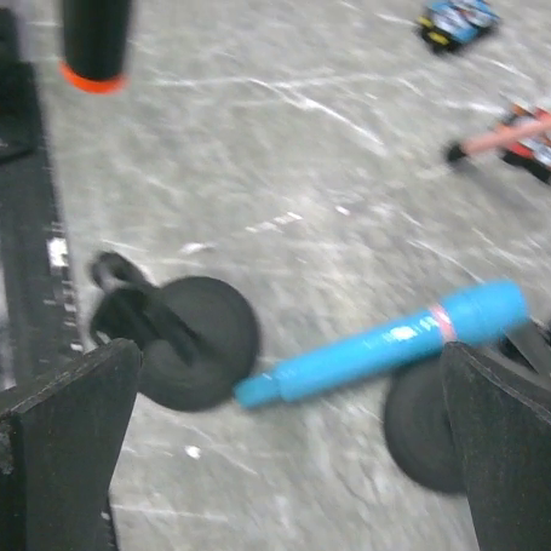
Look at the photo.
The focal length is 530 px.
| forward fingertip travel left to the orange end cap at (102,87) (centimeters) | 17 |
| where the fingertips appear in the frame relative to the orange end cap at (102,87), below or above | below |
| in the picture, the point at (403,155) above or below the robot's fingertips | above |
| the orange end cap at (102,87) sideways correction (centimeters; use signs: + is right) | -10 |
